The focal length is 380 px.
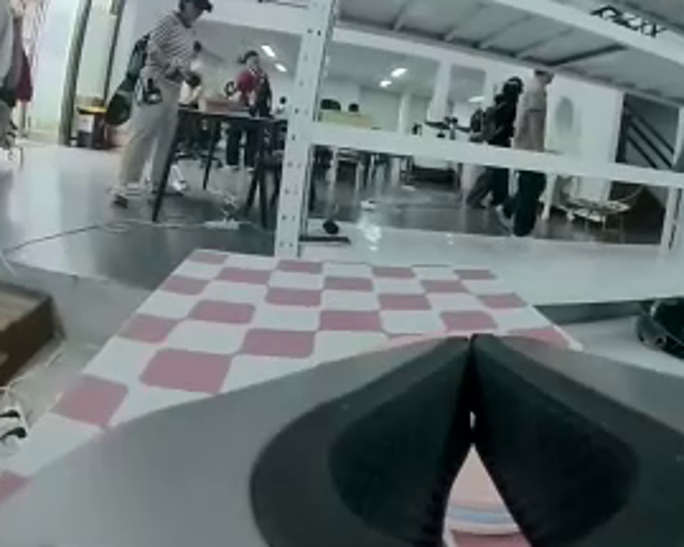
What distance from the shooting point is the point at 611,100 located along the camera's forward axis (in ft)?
10.372

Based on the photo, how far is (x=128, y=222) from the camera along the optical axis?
246.0cm

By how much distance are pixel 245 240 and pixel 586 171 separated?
6.626 ft

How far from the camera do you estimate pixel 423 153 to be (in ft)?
2.794

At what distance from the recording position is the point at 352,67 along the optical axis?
612.5 cm

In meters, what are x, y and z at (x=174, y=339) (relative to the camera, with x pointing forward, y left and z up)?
(0.484, 0.200, -0.083)

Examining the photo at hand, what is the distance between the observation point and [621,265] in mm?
1285

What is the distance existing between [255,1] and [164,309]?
688.8 centimetres

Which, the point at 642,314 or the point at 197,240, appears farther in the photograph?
the point at 197,240

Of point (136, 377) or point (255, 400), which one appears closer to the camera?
point (255, 400)

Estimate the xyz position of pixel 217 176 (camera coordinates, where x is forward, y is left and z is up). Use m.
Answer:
(4.123, 1.351, 0.963)

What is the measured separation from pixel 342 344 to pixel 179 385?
195 mm

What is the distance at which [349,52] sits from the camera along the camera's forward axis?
600.9cm

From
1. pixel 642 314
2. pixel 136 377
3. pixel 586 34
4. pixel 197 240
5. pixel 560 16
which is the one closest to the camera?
pixel 136 377

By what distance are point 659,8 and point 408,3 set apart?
1393 mm

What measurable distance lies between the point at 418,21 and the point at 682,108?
164.5cm

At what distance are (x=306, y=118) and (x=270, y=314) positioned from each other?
0.459 meters

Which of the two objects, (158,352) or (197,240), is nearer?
(158,352)

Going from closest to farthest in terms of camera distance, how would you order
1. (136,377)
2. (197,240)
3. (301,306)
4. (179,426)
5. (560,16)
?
(179,426)
(136,377)
(301,306)
(560,16)
(197,240)

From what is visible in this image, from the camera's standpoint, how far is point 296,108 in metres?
0.810

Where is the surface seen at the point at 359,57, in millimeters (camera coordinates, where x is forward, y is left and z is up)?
(6046, -142, 3704)

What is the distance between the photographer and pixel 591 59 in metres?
1.057

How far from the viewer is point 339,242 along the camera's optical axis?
4.105 ft
